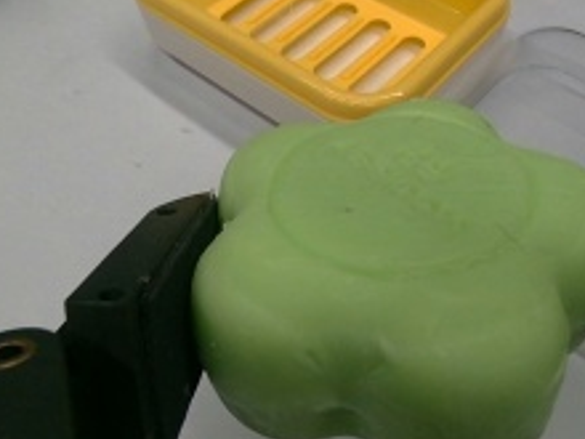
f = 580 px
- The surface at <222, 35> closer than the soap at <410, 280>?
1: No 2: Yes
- 1
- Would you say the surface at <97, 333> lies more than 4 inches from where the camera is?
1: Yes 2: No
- 2
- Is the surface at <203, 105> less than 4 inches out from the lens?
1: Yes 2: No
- 2
